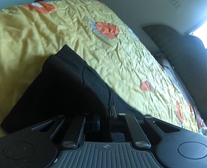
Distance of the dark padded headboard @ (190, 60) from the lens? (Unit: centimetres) 133 cm
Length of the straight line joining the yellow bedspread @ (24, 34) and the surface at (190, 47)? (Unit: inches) 66 in
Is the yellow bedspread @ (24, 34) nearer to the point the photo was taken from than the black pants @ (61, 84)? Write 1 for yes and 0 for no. 0
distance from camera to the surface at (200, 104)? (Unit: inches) 65 in
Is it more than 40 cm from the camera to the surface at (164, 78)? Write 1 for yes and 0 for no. 1
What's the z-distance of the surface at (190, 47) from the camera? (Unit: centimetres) 124 cm
